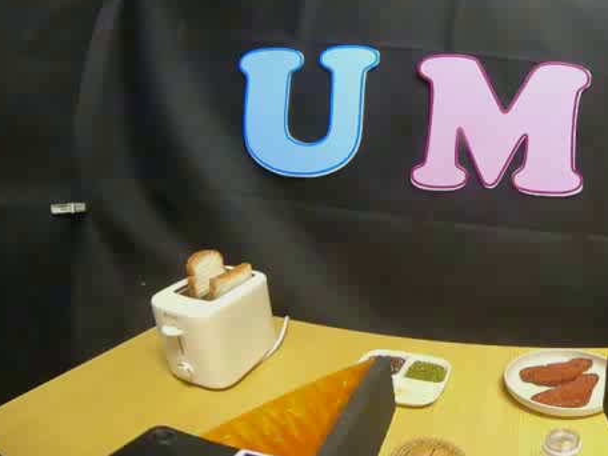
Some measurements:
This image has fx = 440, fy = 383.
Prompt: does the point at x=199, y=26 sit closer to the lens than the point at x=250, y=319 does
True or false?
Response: false

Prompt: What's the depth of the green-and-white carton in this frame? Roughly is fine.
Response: I don't see the green-and-white carton anywhere in the frame.

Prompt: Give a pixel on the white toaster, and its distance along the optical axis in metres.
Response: x=214, y=328, 0.63 meters

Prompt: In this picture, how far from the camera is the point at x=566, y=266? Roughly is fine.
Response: Depth: 0.76 meters.

